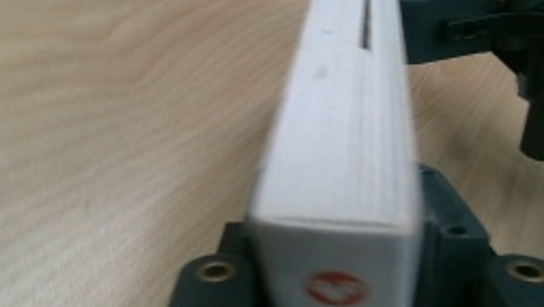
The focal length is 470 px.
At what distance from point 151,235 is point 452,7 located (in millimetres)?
130

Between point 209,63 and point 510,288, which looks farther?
point 209,63

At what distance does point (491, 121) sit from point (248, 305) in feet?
1.11

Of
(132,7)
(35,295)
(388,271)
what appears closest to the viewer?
(388,271)

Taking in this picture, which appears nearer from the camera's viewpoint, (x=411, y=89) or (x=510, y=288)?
(x=510, y=288)

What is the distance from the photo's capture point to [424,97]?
321 millimetres

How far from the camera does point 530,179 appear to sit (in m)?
0.33

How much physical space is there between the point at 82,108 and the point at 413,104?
0.687ft

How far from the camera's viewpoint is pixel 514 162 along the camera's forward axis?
1.082 feet

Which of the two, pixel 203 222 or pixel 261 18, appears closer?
pixel 203 222

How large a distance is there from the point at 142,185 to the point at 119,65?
6.0 cm

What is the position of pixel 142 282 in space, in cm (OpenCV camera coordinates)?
(-4.1, 4.1, 15.0)

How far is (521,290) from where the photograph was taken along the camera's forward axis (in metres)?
0.06

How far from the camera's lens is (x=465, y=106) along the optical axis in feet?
1.14

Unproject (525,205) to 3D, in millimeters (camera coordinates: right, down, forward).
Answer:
(170, 34, 301)

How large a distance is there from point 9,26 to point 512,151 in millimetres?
324

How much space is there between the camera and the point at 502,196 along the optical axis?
29.1cm

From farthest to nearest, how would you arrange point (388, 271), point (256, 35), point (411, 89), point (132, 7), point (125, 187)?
point (411, 89), point (256, 35), point (132, 7), point (125, 187), point (388, 271)

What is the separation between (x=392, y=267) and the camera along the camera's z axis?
2.47 inches

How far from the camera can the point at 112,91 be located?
19.1cm

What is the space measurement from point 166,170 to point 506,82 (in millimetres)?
358

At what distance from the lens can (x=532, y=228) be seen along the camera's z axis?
11.24 inches

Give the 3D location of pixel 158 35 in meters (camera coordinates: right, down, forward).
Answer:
(-0.053, -0.056, 0.225)
